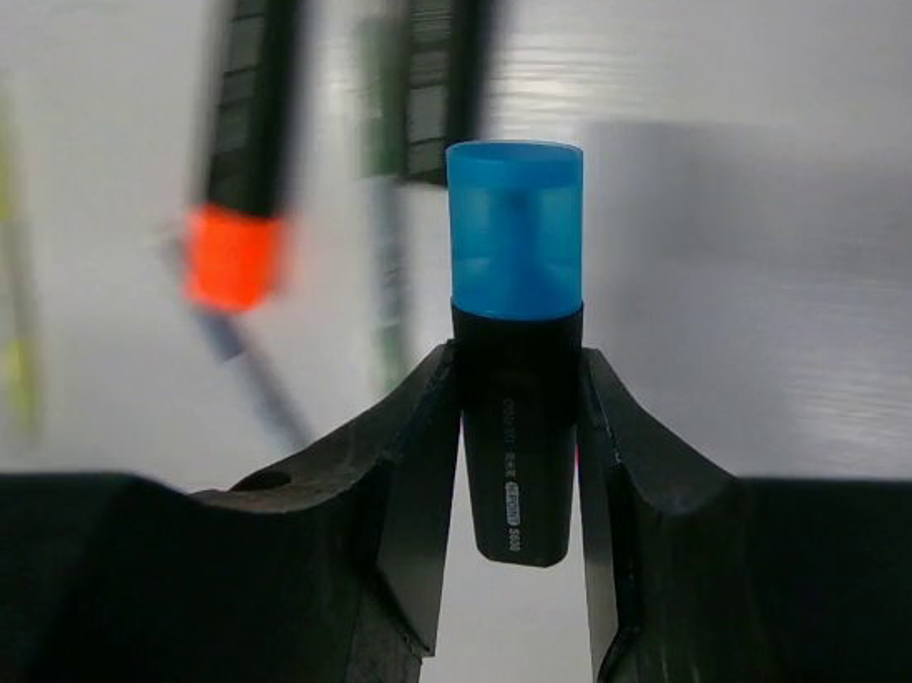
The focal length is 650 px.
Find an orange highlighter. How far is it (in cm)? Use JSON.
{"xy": [236, 216], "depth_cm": 20.8}
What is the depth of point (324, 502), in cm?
6.0
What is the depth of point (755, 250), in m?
0.188
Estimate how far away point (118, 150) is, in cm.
23.1
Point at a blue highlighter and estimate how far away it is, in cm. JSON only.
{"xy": [514, 191], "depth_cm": 11.7}
